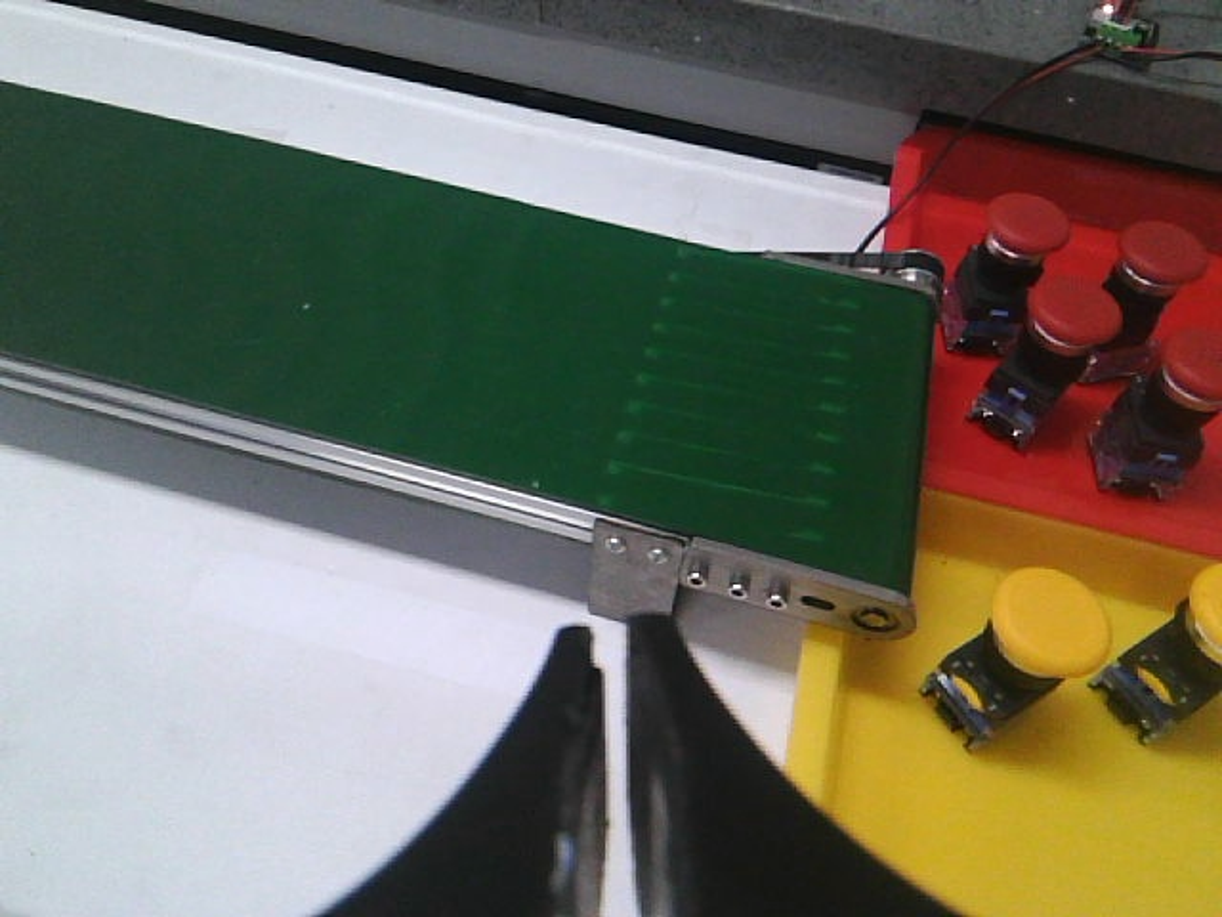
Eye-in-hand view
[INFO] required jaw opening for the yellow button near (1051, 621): 3.6cm
